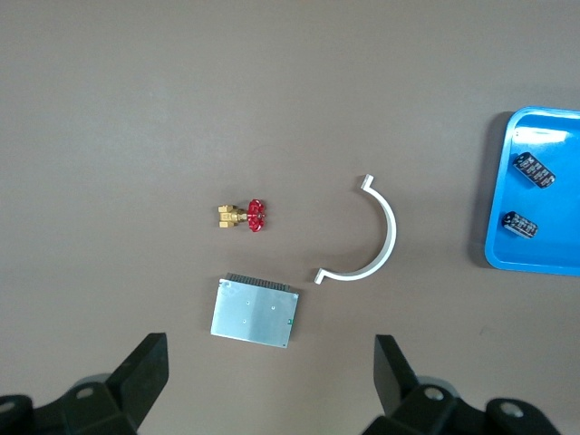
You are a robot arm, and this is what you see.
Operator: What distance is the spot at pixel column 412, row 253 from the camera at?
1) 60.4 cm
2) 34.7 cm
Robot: 1) 60.4 cm
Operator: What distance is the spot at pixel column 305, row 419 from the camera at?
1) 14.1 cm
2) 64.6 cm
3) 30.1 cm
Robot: 2) 64.6 cm
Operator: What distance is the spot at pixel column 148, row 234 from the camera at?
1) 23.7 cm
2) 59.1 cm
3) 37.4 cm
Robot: 2) 59.1 cm
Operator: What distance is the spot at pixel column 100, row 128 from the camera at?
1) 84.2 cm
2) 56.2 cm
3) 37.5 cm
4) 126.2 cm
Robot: 2) 56.2 cm
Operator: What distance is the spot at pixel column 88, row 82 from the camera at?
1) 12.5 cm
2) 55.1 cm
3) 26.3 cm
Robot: 2) 55.1 cm
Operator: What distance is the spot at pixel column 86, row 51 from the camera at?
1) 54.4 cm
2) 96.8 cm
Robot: 1) 54.4 cm
